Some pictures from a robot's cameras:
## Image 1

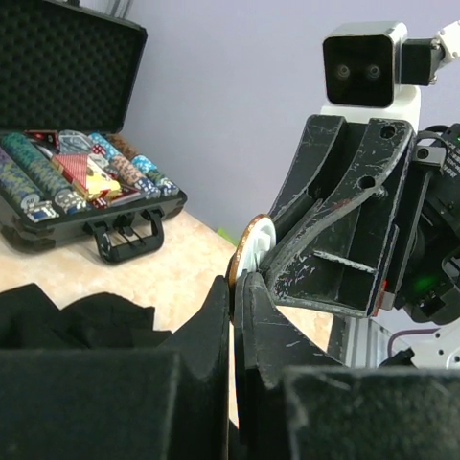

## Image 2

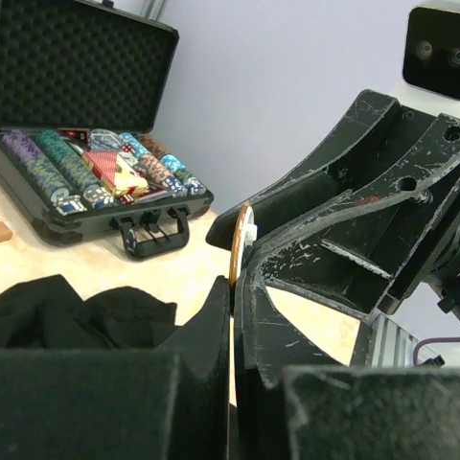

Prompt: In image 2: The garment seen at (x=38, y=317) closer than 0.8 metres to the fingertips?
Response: yep

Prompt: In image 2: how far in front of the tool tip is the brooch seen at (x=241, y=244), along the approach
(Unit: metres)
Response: roughly 0.009 metres

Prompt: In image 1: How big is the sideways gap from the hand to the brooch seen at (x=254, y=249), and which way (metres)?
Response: right by 0.005 metres

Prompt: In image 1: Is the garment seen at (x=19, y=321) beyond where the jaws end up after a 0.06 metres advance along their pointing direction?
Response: yep

